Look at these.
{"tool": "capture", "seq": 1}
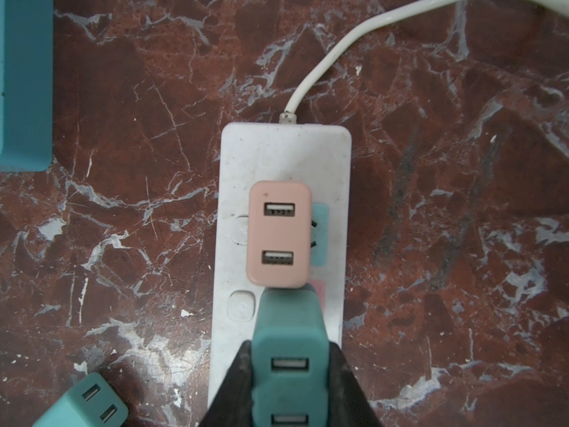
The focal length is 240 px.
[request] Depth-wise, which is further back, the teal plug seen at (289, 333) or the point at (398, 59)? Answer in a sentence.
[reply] The point at (398, 59) lies farther out.
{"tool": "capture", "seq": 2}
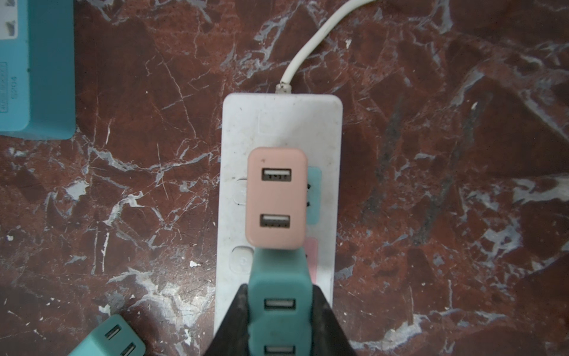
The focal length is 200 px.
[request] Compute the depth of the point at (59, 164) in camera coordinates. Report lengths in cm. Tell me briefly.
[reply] 17.5 cm from the camera.
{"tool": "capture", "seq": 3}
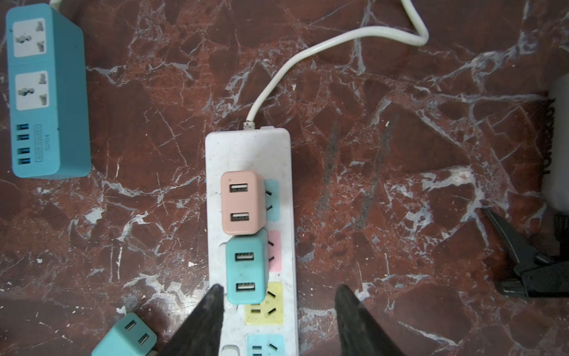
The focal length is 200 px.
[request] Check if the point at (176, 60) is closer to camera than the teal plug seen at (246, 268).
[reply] no
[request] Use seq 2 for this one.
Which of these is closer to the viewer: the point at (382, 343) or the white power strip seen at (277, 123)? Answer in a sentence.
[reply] Pretty sure it's the white power strip seen at (277, 123).
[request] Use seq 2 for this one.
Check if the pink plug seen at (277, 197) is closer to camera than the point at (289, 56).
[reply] yes
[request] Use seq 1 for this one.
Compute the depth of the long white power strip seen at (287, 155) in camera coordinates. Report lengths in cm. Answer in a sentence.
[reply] I'd estimate 14.3 cm.
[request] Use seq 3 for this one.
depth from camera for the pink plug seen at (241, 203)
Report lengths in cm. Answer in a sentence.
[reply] I'd say 13.4 cm.
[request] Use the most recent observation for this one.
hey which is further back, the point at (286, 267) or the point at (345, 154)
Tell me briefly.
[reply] Probably the point at (345, 154).
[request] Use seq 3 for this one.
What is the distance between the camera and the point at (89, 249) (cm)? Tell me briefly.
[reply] Estimated at 21.9 cm.
